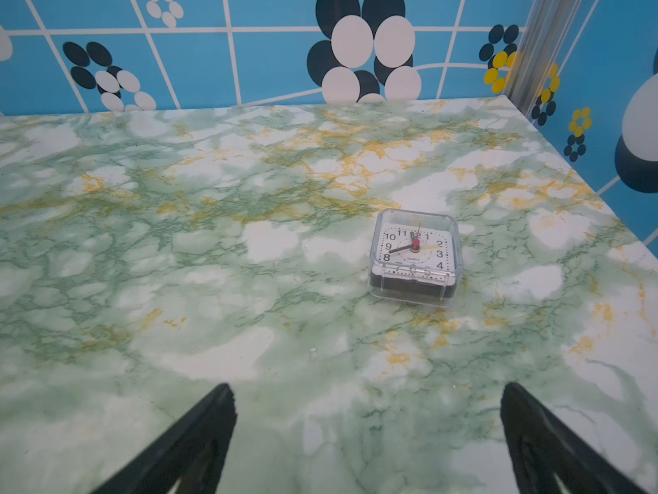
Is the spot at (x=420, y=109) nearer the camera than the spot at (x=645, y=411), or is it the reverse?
the spot at (x=645, y=411)
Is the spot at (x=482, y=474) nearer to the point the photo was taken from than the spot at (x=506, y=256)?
yes
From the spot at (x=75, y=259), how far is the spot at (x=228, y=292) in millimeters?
127 millimeters
